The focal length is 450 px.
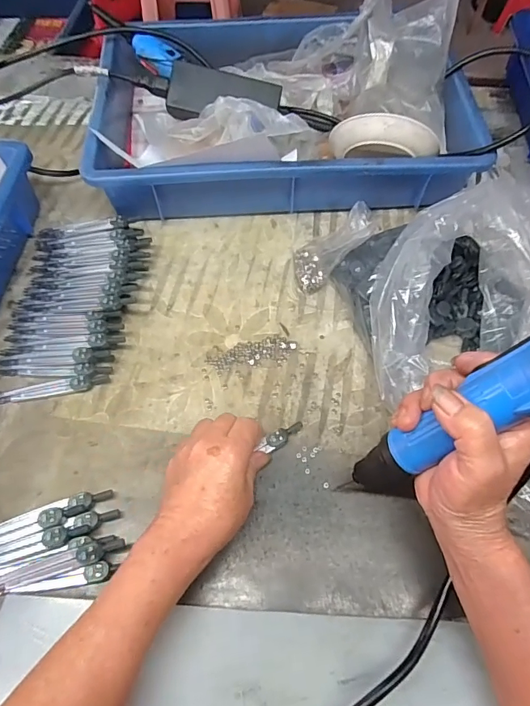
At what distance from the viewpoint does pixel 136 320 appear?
0.459 meters

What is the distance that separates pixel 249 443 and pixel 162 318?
0.185 meters

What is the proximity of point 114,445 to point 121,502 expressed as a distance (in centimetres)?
5.1

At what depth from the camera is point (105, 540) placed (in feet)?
1.144

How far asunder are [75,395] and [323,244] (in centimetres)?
29.5

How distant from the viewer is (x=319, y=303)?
469mm

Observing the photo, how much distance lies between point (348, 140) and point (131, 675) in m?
0.487

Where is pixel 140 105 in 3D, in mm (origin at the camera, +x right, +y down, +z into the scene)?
(-168, -335, 603)

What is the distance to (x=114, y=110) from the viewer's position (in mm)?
533

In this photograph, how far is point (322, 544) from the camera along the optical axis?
356 millimetres

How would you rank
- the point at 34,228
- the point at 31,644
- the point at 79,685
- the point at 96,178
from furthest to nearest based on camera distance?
the point at 34,228
the point at 96,178
the point at 31,644
the point at 79,685

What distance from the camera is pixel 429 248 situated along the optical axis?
1.339 ft

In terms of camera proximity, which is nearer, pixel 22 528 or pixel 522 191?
pixel 22 528

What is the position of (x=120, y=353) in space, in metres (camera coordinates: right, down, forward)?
(-0.141, 0.000, 0.442)

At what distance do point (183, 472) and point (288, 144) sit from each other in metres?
0.411

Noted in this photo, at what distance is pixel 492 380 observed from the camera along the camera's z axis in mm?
256

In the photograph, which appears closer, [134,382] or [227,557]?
[227,557]

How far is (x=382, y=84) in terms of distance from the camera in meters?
0.472

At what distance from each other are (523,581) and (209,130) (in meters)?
0.488

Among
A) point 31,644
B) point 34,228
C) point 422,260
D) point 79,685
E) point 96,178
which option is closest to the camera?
point 79,685

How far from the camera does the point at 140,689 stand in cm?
29.2

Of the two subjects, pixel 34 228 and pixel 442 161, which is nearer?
pixel 442 161

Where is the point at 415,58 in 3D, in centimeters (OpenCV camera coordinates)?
(16.3, -31.9, 47.6)
